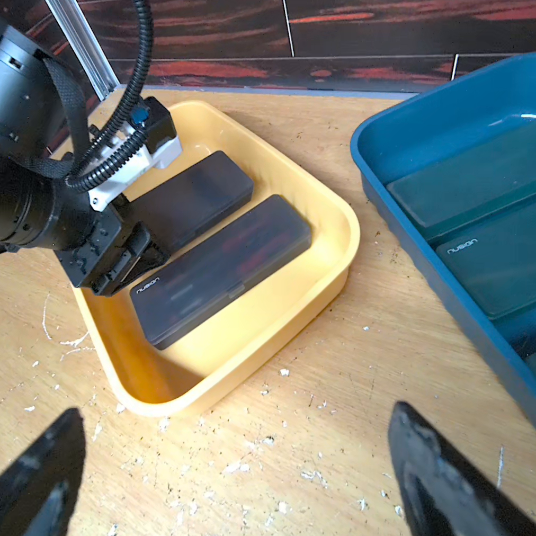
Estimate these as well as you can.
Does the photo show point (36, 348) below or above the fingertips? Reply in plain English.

Point (36, 348) appears above the fingertips in the photo.

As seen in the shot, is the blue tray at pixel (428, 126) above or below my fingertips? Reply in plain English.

In the shot, the blue tray at pixel (428, 126) is above the fingertips.

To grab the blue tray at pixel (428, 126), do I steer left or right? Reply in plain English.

Relative to the end effector, the blue tray at pixel (428, 126) falls on the right.

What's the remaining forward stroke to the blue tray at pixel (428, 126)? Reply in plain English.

The fingertips would draw level with the blue tray at pixel (428, 126) after a forward move of 13.4 inches.

